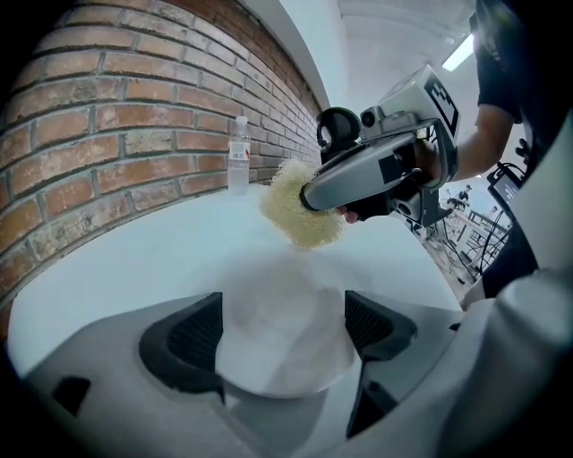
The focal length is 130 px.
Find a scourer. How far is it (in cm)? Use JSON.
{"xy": [301, 211], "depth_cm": 11.1}
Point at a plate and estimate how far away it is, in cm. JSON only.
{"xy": [282, 353], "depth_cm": 7.8}
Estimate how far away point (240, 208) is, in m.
0.308
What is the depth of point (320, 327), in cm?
9.8
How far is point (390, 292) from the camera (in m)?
0.131
